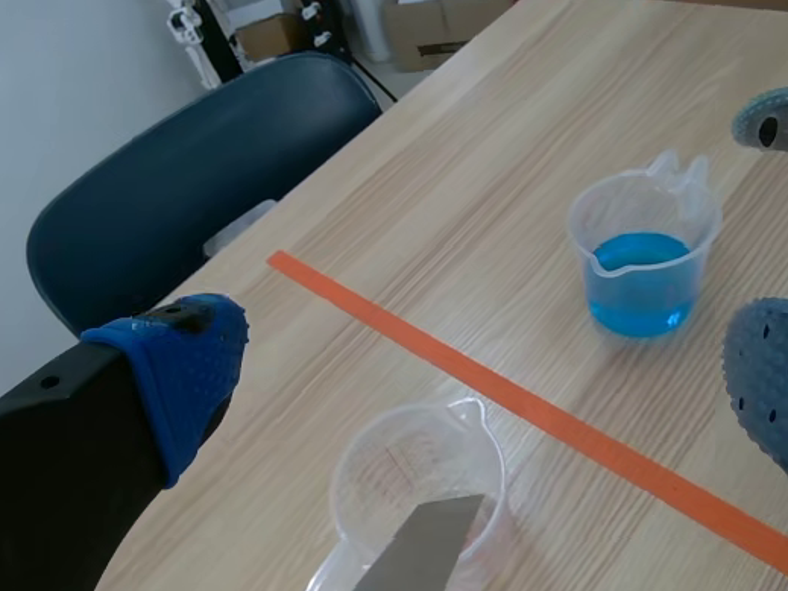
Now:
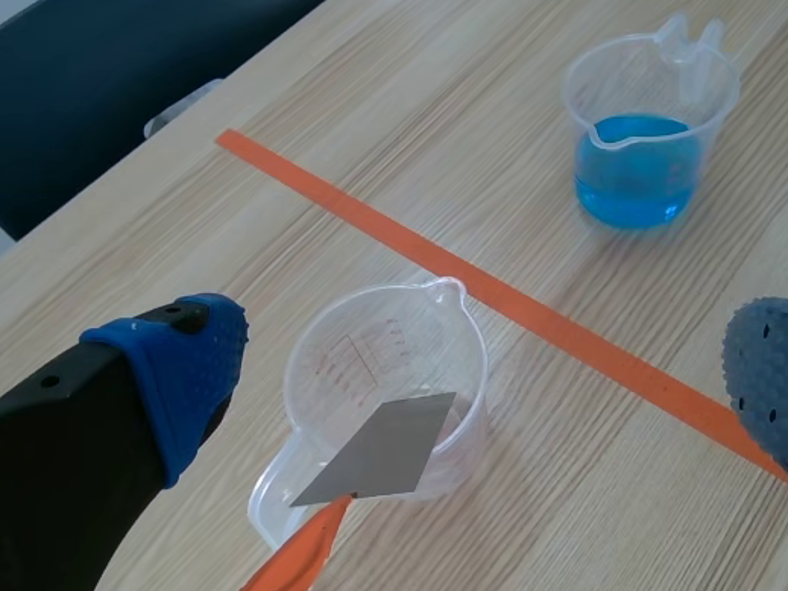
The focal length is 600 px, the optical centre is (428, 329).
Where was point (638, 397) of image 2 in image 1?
[651, 496]
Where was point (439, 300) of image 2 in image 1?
[463, 416]
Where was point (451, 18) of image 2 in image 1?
[473, 145]
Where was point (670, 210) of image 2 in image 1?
[673, 319]
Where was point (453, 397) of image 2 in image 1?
[481, 498]
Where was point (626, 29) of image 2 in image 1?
[629, 150]
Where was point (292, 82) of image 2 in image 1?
[333, 207]
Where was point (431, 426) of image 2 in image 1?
[461, 526]
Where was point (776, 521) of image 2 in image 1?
out of view
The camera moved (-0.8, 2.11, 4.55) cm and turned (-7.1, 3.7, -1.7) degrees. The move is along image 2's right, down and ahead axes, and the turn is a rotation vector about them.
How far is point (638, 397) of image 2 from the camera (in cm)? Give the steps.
Same point in image 1: (651, 496)
Lens distortion: small
Corrected for the turn = (651, 496) rotated by (7.1, -3.7, 1.7) degrees = (599, 421)
Parallax in x = 599 - 638 = -39 px
Pixels from centre = 599 - 428 = 171 px
Depth = (focal length * move right - pixels from centre * move ahead) / parallax = (600 * (-0.8) - 171 * 4.55) / (-39) = (-480 - 778.05) / (-39) = -1258.05 / (-39) = 32.3 cm
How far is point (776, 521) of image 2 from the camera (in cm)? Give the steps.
Same point in image 1: out of view, so can't triangulate
Depth by eye: about 28.2 cm
